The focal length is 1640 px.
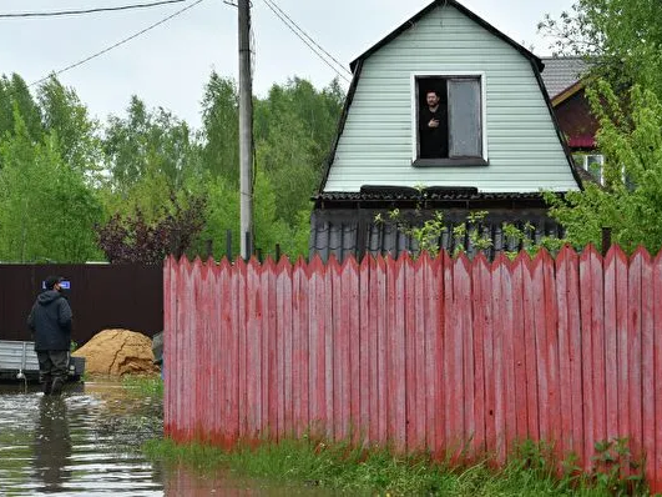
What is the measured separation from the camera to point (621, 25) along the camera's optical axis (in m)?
33.3

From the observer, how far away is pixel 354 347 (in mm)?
13110

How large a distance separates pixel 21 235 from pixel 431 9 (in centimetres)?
2540

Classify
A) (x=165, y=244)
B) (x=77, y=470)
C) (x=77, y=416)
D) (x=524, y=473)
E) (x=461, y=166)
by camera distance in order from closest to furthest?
1. (x=524, y=473)
2. (x=77, y=470)
3. (x=77, y=416)
4. (x=461, y=166)
5. (x=165, y=244)

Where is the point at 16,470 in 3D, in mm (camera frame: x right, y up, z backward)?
(-2708, -1907, -14105)

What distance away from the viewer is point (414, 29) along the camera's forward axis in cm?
2542

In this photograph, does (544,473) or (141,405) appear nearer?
(544,473)

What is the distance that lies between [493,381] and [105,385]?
1455 cm

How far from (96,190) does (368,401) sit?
55.1 metres

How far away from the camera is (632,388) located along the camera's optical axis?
11370 mm

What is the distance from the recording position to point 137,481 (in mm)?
13154

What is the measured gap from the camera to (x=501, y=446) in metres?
12.1

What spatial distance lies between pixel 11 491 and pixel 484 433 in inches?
144

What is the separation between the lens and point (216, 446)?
1430 centimetres

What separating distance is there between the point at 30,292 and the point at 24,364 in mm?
6003

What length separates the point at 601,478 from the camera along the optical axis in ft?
36.9

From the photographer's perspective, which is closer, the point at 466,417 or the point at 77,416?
the point at 466,417

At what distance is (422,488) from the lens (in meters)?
12.0

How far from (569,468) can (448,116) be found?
14.2m

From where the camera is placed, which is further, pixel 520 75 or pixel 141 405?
pixel 520 75

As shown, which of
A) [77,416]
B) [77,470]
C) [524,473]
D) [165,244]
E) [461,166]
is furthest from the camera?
[165,244]

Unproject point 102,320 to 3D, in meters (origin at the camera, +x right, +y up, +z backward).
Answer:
(-4.45, -1.40, -31.96)

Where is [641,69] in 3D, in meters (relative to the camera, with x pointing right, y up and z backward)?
(6.16, 3.55, -32.48)
